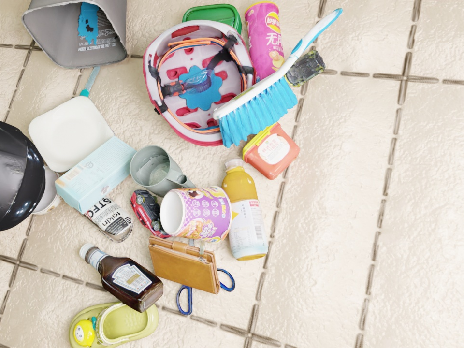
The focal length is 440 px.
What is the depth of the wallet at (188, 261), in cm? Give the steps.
Edge pixels: (149, 253), (218, 274)
Real size ~ 13.0 cm
Apparent size = sqrt((218 - 149)**2 + (274 - 253)**2) = 72 px
Distance from the camera = focal length * real size / apparent size = 440 * 13.0 / 72 = 79.4 cm
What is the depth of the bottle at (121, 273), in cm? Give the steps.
Edge pixels: (81, 247), (156, 301)
Real size ~ 18.3 cm
Apparent size = sqrt((156 - 81)**2 + (301 - 247)**2) = 92 px
Distance from the camera = focal length * real size / apparent size = 440 * 18.3 / 92 = 87.5 cm
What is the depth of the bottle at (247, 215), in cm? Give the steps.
Edge pixels: (233, 158), (252, 259)
Real size ~ 19.3 cm
Apparent size = sqrt((252 - 233)**2 + (259 - 158)**2) = 103 px
Distance from the camera = focal length * real size / apparent size = 440 * 19.3 / 103 = 82.4 cm
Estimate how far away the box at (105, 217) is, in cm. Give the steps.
Edge pixels: (94, 204), (129, 235)
Real size ~ 9.9 cm
Apparent size = sqrt((129 - 94)**2 + (235 - 204)**2) = 47 px
Distance from the camera = focal length * real size / apparent size = 440 * 9.9 / 47 = 92.7 cm
